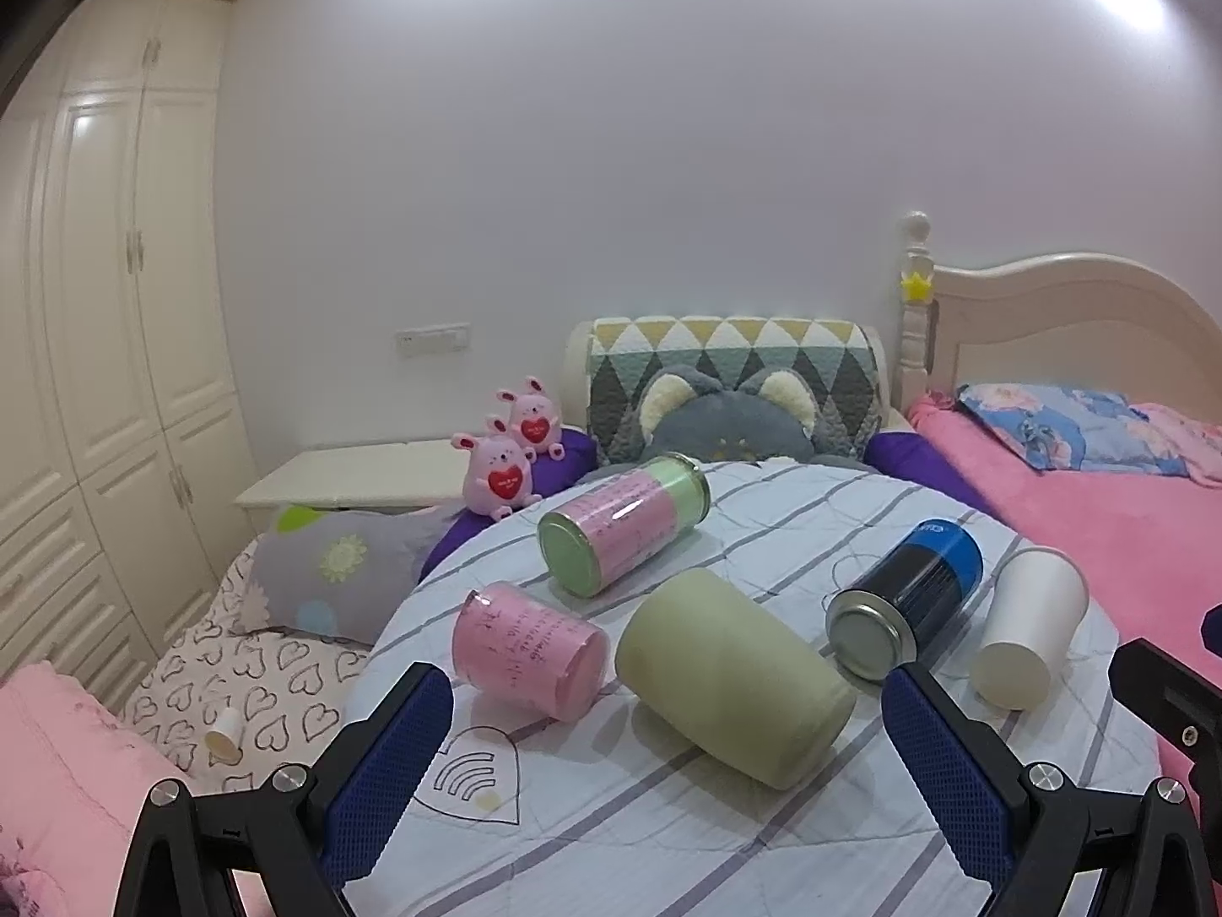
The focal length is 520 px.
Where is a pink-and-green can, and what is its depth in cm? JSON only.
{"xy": [623, 523], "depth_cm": 36.3}
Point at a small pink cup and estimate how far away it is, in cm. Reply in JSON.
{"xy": [528, 660], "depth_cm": 24.7}
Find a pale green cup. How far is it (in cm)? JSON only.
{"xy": [732, 677], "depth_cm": 21.9}
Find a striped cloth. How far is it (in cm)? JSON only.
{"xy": [676, 874], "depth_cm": 18.4}
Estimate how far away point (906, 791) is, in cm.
21.2
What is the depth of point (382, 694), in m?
0.280
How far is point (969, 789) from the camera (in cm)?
6.7
